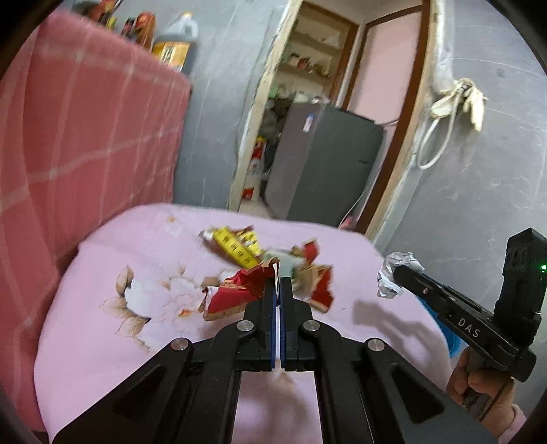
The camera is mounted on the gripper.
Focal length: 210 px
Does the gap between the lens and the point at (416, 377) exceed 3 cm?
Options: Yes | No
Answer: Yes
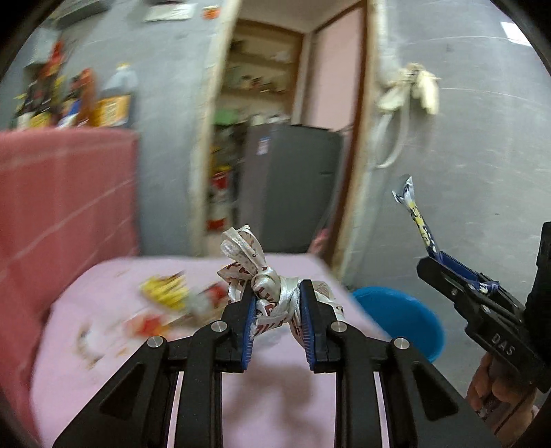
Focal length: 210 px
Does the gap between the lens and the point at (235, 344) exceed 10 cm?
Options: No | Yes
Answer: No
